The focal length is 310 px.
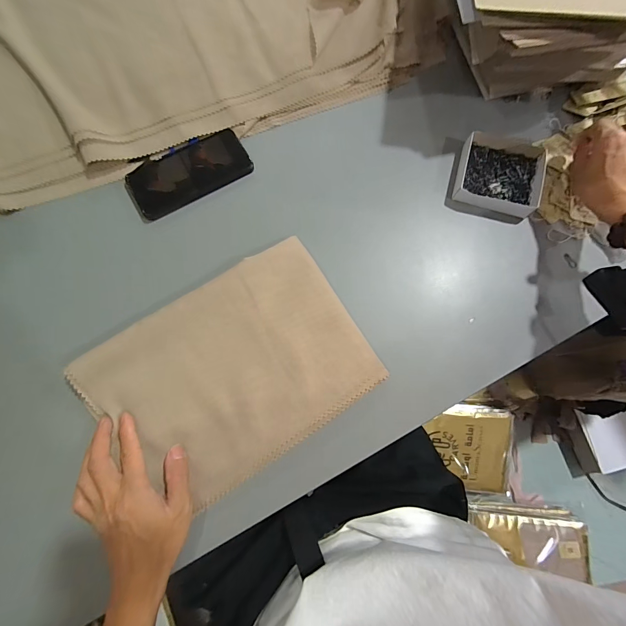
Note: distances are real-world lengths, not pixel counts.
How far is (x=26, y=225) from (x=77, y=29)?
27.8 centimetres

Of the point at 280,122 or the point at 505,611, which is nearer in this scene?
the point at 505,611

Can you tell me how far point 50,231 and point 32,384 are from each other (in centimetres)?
25.6

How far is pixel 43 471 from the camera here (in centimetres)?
53.6

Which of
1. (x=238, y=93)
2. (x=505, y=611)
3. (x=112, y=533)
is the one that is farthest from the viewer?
(x=238, y=93)

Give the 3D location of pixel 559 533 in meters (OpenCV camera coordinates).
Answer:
(0.710, 0.634, 0.891)

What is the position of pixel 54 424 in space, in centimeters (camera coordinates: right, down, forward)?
(-45.6, 19.7, 54.7)

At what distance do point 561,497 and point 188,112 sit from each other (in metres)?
1.395

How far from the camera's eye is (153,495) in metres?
0.312

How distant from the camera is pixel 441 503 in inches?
16.56

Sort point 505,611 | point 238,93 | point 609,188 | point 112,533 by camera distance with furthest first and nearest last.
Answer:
1. point 238,93
2. point 609,188
3. point 112,533
4. point 505,611

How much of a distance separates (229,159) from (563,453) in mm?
1269

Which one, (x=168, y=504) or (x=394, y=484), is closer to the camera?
(x=168, y=504)

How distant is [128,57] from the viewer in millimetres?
424

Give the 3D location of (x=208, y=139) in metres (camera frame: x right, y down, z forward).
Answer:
(-0.150, -0.248, 0.444)

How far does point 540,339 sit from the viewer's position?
0.399 metres

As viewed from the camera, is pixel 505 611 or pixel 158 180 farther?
pixel 158 180

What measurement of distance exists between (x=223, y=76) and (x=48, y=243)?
1.186 feet

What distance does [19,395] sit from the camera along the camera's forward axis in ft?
1.622

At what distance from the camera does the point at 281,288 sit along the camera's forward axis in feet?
1.266

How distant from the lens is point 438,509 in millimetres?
415

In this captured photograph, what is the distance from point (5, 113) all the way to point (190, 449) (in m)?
0.498

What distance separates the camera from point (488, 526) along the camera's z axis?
87.5 centimetres
